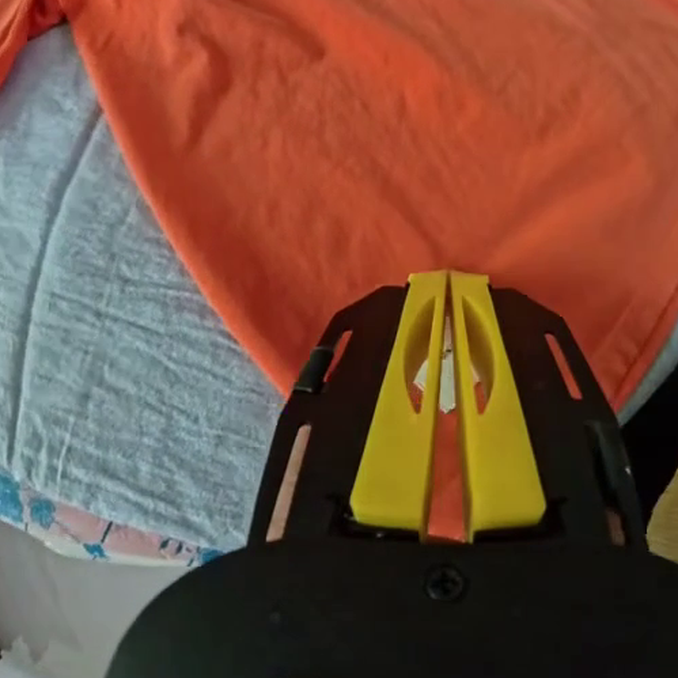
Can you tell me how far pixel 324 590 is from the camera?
2.08 inches

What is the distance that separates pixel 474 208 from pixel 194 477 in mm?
226

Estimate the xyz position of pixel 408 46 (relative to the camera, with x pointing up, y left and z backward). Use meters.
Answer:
(0.202, -0.037, -0.216)

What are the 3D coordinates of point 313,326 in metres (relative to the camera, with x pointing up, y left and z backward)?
(0.006, 0.014, -0.210)

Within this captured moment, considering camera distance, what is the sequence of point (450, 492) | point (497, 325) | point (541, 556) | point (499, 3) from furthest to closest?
point (499, 3) → point (450, 492) → point (497, 325) → point (541, 556)

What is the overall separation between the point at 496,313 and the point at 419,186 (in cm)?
14.8

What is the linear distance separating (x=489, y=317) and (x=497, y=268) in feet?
0.437

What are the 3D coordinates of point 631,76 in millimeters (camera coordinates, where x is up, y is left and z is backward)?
(238, -253, -223)

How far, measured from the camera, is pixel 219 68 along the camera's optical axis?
21.6 cm

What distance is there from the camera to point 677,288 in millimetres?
216

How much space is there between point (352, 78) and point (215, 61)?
0.316 ft

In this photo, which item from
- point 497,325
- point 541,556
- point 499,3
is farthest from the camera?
point 499,3

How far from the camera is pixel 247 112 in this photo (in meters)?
0.219

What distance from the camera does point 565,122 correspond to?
215mm

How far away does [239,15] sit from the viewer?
212 mm

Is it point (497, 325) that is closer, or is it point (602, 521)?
point (602, 521)

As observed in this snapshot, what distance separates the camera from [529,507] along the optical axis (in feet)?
0.196

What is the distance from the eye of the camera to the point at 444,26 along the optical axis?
0.221 meters

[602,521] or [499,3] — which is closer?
[602,521]

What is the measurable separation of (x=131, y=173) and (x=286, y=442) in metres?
0.219

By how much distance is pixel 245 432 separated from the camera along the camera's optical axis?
20.8 centimetres

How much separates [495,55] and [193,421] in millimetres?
319
